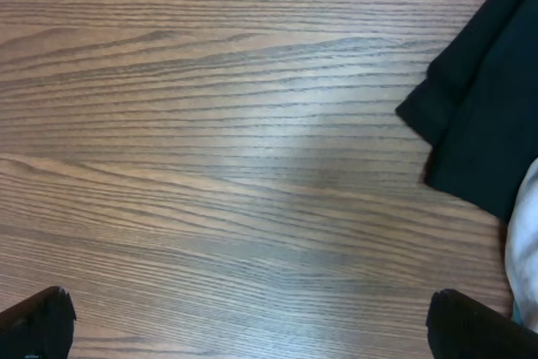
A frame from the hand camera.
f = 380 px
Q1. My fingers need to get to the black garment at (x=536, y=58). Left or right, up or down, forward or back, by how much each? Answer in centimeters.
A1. 18.9 cm right, 3.5 cm up and 18.8 cm forward.

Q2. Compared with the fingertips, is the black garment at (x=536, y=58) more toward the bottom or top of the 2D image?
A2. Top.

